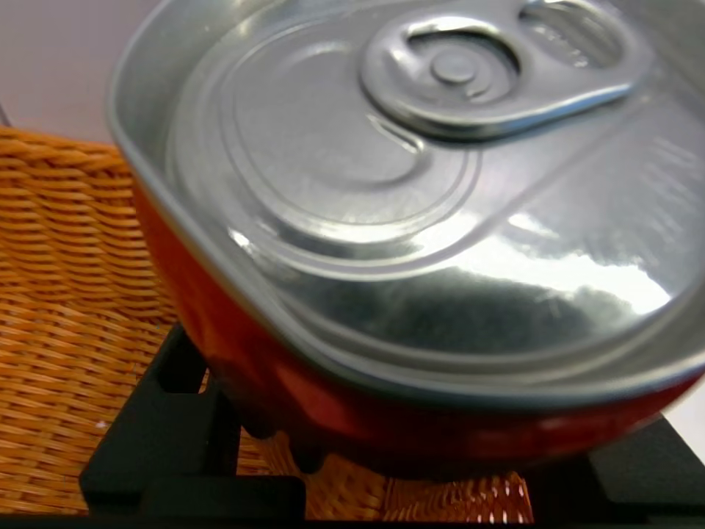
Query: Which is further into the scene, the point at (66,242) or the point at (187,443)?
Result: The point at (66,242).
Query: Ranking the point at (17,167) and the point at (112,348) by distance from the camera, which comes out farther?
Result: The point at (112,348).
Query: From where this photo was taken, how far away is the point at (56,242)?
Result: 8.3 in.
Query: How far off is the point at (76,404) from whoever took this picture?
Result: 8.0 in.
